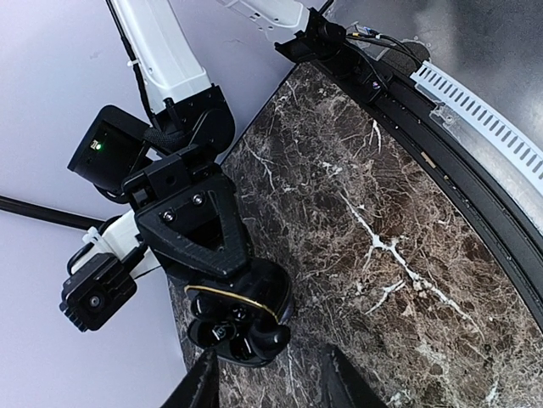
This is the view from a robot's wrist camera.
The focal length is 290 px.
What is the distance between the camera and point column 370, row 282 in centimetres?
Around 36.8 cm.

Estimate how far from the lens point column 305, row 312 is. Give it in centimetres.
Its depth is about 43.5 cm.

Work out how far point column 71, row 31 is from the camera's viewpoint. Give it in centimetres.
Its depth is about 42.6 cm.

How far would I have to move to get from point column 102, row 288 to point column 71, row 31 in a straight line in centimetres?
Around 56.2 cm.

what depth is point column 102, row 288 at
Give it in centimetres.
I'd say 16.4 cm.

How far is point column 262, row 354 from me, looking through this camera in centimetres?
Its depth is about 11.5 cm.

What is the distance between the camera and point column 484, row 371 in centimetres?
Roughly 22.1 cm from the viewpoint.

